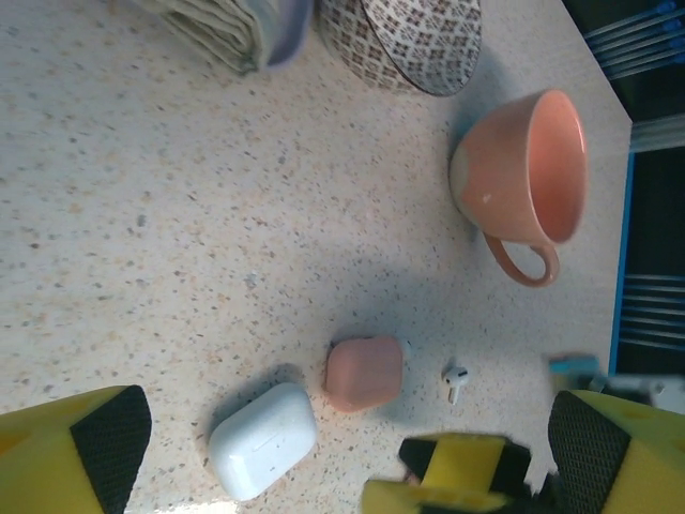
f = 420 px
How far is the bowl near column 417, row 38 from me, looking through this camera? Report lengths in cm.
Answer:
It's roughly 28.0 centimeters from the lens.
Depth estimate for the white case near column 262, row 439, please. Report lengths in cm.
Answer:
It's about 20.9 centimeters away.
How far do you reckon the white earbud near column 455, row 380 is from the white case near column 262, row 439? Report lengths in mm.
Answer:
I get 188 millimeters.
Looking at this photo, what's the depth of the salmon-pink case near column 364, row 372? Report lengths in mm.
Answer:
Its depth is about 257 millimeters.
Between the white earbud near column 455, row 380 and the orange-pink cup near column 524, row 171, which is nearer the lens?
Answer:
The orange-pink cup is closer to the camera.
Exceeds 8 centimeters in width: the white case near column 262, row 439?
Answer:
No
